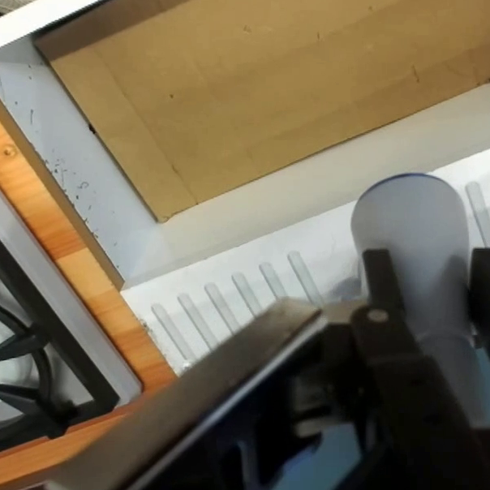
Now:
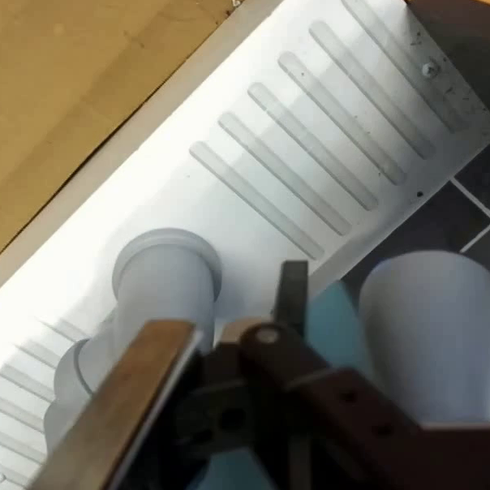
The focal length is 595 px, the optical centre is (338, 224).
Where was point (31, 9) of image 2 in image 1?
[358, 25]
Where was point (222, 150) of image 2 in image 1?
[487, 194]
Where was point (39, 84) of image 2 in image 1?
[331, 80]
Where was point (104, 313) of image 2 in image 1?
[337, 276]
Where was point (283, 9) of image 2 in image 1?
out of view
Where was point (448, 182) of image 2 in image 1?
out of view
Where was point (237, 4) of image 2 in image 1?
out of view
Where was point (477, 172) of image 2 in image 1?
out of view
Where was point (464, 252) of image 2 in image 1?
out of view
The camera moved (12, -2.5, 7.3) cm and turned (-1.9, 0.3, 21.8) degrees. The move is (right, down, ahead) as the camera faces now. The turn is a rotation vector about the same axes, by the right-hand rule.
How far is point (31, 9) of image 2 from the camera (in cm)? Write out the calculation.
In image 1: (358, 25)
Lens distortion: small
With the camera's turn undone = (358, 25) rotated by (1.9, -0.3, -21.8) degrees = (275, 11)
Shift in x = 275 − 31 = 244 px
Pixels from centre = 275 − 338 = -63 px
Depth = (focal length × move right − pixels from centre × move ahead) / shift = (595 × 12 − (-63) × 7.3) / 244 = (7140 − (-459.9)) / 244 = 7599.9 / 244 = 31.1 cm
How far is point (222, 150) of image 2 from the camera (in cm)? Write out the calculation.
In image 1: (487, 194)
Lens distortion: small
With the camera's turn undone = (487, 194) rotated by (1.9, -0.3, -21.8) degrees = (459, 122)
Shift in x = 459 − 222 = 237 px
Pixels from centre = 459 − 338 = 121 px
Depth = (focal length × move right − pixels from centre × move ahead) / shift = (595 × 12 − 121 × 7.3) / 237 = (7140 − 883.3) / 237 = 6256.7 / 237 = 26.4 cm
